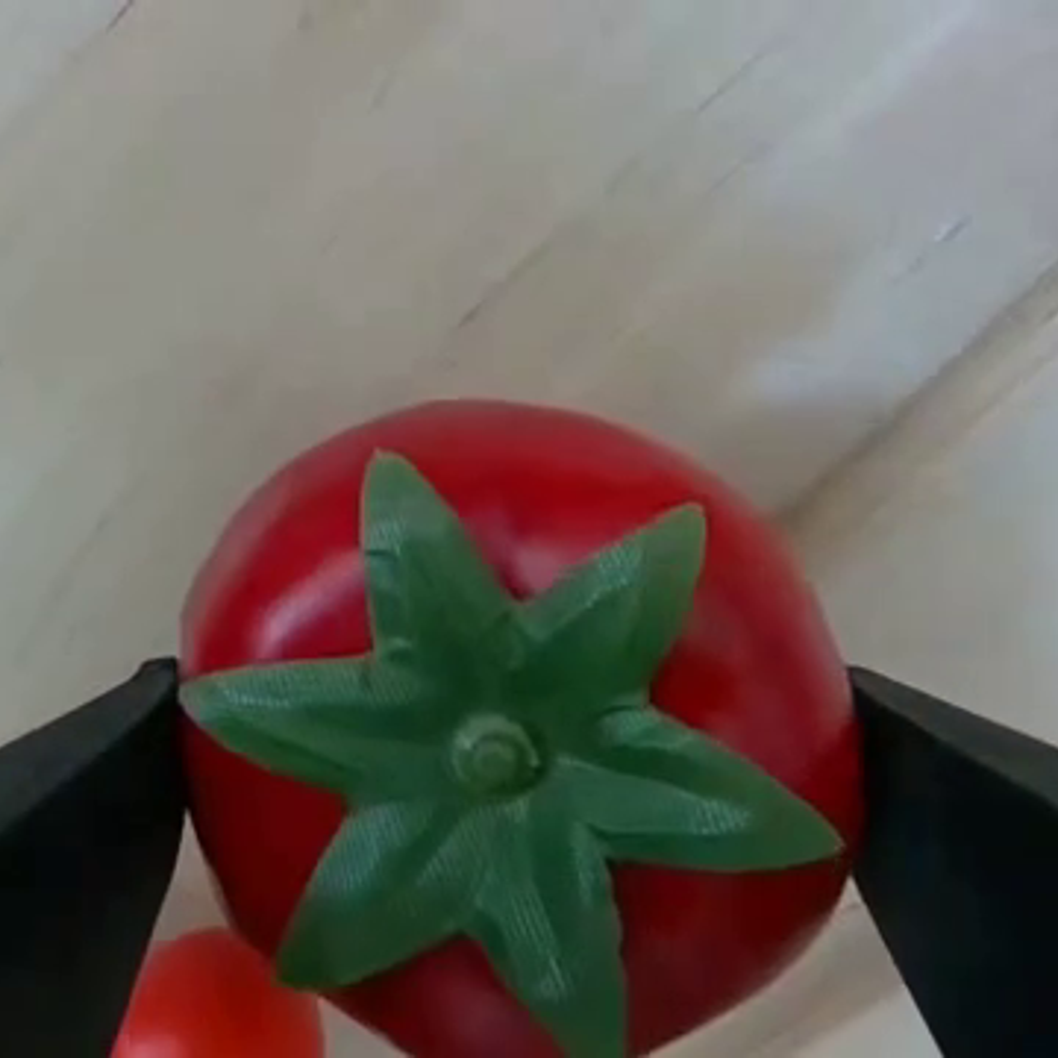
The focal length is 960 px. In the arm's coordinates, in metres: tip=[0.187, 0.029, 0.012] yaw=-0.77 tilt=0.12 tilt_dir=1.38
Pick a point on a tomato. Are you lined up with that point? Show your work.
Tomato: pixel (521, 721)
Spot straight below the gripper: (507, 703)
Error right in the picture ≈ 0.000 m
Error up in the picture ≈ 0.013 m
Picture right, in the arm's axes = (cos(yaw), sin(yaw)) = (cos(-0.77), sin(-0.77)) = (0.718, -0.696)
Picture up, in the arm's axes = (-sin(yaw), cos(yaw)) = (0.696, 0.718)
Move = error right * picture right + error up * picture up = 0.000 * (0.718, -0.696) + 0.013 * (0.696, 0.718) = (0.009, 0.009) m
Target = tip + move = (0.187, 0.029) + (0.009, 0.009) = (0.196, 0.038) m
Length of the move = sqrt(0.009^2 + 0.009^2) = 0.013 m
Lined up (within 0.02 m)? 0.013 < 0.02, so yes
